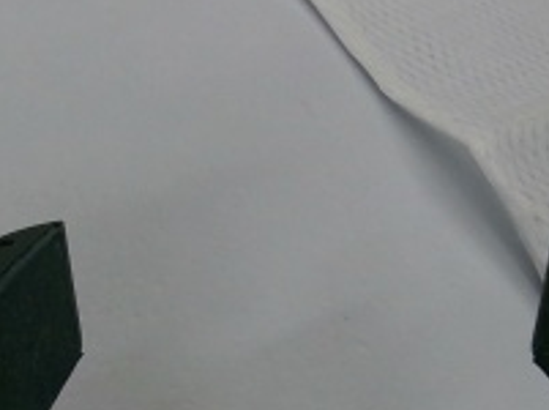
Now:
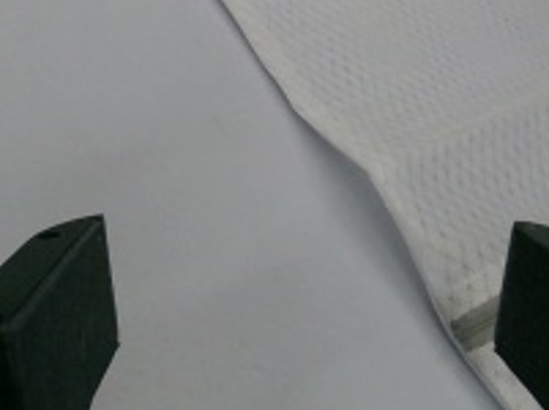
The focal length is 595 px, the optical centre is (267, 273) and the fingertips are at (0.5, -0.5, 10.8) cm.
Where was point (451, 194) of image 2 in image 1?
out of view
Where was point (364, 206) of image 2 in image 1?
[464, 181]
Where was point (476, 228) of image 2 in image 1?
out of view
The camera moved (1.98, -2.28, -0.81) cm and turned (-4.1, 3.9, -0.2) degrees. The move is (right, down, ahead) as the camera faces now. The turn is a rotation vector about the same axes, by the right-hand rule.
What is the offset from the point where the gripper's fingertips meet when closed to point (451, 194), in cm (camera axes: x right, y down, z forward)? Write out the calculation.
Same point in image 1: out of view, so can't triangulate
Depth by eye ≈ 23.5 cm
Right of the camera = (x - centre x) × depth / focal length = (451 - 267) × 23.5 / 595 = 7.3 cm
Down from the camera = (y - centre y) × depth / focal length = (194 - 273) × 23.5 / 595 = -3.1 cm
From the fingertips = (right, down, depth) - fingertips = (7.3, -3.1, 23.5) - (0.5, -0.5, 10.8) = (6.8, -2.6, 12.7) cm
Would closing now pinch that exact spot? no
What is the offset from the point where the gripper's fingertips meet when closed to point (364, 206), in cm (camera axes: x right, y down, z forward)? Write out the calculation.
Same point in image 1: (464, 181)
Lens distortion: small
With the camera's turn undone = (464, 181) rotated by (4.1, -3.9, 0.2) degrees = (423, 140)
Disparity in y = 140 - 206 = -66 px
Pixels from centre = 140 - 273 = -133 px
Depth = (focal length × move down - pixels from centre × move ahead) / disparity = (595 × (-2.28) - (-133) × (-0.81)) / (-66) = (-1356.6 - 107.73) / (-66) = -1464.33 / (-66) = 22.2 cm
Right of the camera = (x - centre x) × depth / focal length = (364 - 267) × 22.2 / 595 = 3.6 cm
Down from the camera = (y - centre y) × depth / focal length = (206 - 273) × 22.2 / 595 = -2.5 cm
From the fingertips = (right, down, depth) - fingertips = (3.6, -2.5, 22.2) - (0.5, -0.5, 10.8) = (3.1, -2.0, 11.4) cm
Would closing now pinch that exact spot? no
